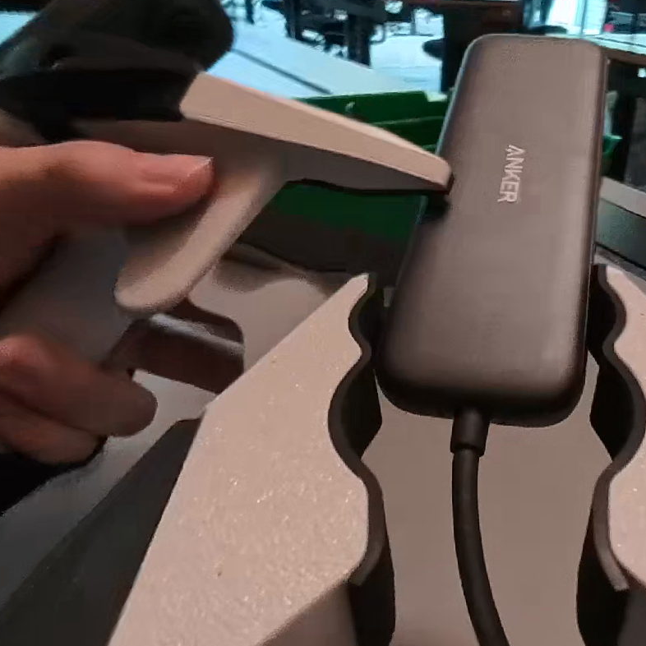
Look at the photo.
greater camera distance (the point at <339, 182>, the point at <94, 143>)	The point at <94, 143>
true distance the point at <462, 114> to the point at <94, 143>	0.09 meters
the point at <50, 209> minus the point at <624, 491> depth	0.10 meters
